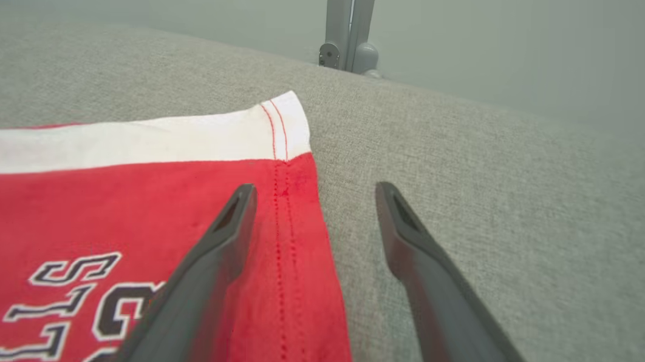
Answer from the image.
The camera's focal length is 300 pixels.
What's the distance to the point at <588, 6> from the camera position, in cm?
approximately 37.0 cm
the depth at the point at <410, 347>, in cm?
approximately 10.3 cm
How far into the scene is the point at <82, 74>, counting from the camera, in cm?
approximately 19.1 cm
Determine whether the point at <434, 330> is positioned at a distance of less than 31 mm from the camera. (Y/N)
N
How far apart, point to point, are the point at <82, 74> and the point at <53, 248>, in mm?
approximately 154 mm
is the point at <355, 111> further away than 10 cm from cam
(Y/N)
Y
